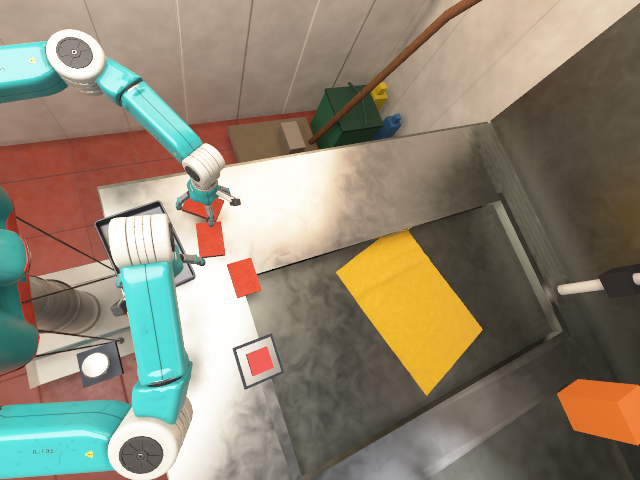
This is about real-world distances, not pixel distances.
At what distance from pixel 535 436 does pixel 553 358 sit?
280 millimetres

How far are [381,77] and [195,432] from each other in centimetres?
151.9

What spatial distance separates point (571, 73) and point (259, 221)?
1.214 meters

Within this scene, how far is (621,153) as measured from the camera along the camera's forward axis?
3.620ft

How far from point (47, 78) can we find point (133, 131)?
1385 mm

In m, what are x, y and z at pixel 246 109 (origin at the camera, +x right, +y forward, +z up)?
(-0.449, 2.015, 0.797)

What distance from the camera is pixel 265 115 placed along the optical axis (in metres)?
2.141

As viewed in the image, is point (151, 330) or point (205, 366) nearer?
point (151, 330)

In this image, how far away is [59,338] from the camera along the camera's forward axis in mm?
1287

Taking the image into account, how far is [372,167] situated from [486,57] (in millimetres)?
885

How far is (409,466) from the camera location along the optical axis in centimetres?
95.0

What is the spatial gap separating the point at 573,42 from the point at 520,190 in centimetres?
56.2

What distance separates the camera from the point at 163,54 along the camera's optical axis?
4.763ft

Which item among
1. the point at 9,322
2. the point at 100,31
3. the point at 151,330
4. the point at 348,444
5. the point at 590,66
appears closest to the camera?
the point at 151,330

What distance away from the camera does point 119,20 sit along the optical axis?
1.247m

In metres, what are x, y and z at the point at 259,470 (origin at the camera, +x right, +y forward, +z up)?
(-0.153, 0.833, -0.582)

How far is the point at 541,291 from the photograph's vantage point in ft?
4.300

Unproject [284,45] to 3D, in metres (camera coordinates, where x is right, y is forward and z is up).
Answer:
(-0.176, 1.641, 0.967)

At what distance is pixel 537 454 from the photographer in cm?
113.3

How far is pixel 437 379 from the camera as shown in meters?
1.096

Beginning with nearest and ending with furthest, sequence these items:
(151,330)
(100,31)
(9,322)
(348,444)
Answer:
(151,330), (9,322), (348,444), (100,31)

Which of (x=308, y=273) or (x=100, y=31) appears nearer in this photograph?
(x=308, y=273)

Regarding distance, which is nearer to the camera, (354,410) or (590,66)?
(354,410)
